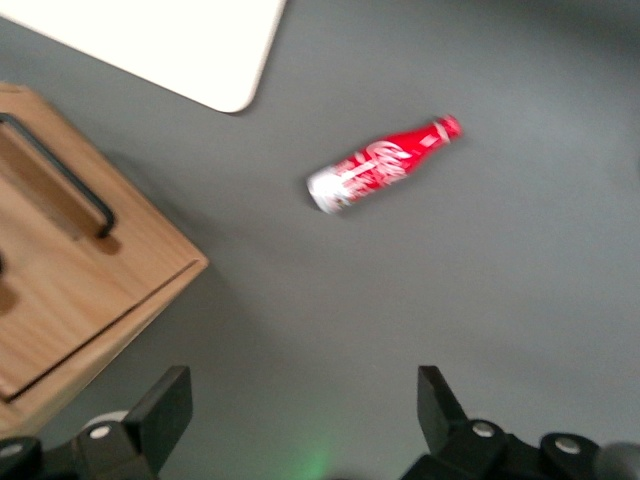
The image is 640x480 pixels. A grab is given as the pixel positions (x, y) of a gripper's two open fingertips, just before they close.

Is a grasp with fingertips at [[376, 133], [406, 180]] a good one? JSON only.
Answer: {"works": true}

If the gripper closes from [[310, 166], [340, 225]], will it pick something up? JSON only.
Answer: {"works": false, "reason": "off_balance"}

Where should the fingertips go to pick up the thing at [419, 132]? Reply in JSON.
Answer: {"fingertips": [[370, 135], [395, 186]]}

